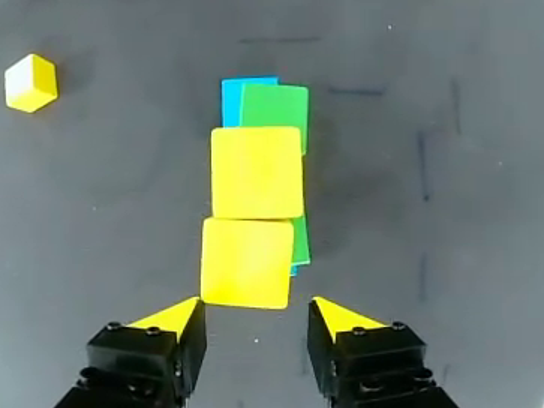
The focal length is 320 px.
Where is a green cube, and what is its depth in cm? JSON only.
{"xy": [269, 107], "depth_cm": 13.2}
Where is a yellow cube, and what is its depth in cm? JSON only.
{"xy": [246, 254], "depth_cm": 10.3}
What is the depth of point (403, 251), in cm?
19.0
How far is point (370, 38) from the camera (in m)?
0.190
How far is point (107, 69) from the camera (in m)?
0.192
